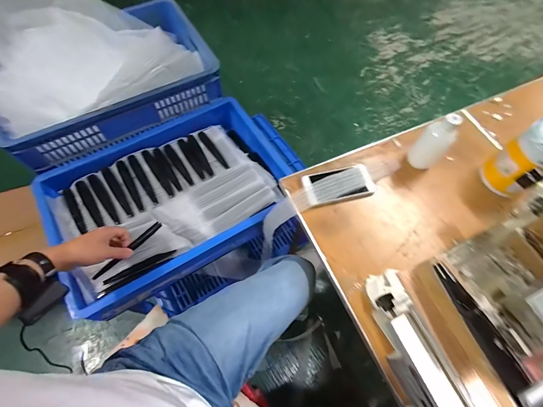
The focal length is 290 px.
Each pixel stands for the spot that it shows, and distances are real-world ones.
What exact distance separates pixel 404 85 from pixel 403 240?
4.987 feet

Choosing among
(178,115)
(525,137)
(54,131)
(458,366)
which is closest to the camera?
(458,366)

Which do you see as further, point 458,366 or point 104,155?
point 104,155

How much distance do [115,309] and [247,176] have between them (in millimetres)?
468

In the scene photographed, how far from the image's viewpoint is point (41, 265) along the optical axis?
480mm

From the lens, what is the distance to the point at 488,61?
1899 mm

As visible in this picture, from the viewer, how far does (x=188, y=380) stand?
0.495 metres

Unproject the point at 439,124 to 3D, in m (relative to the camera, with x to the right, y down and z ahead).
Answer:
(0.343, -0.161, 0.583)

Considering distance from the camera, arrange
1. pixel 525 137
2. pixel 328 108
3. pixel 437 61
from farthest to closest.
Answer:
pixel 437 61
pixel 328 108
pixel 525 137

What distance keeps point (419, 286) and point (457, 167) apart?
48.5cm

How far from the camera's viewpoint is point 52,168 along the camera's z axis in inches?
29.45

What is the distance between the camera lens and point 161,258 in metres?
0.681

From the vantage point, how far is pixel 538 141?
0.536 metres

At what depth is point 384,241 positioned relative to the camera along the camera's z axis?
1.973 ft

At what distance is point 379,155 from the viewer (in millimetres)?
674

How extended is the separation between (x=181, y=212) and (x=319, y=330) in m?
0.750

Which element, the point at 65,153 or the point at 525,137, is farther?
the point at 65,153

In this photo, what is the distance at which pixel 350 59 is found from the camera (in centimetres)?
184.9

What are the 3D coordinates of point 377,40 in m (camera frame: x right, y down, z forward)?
(0.747, -1.144, 2.002)

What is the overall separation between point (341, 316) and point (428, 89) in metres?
1.467

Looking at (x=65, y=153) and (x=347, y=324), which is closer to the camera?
(x=65, y=153)

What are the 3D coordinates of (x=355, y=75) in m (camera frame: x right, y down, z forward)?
(0.526, -0.801, 1.782)

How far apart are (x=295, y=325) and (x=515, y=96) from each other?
104.3 centimetres
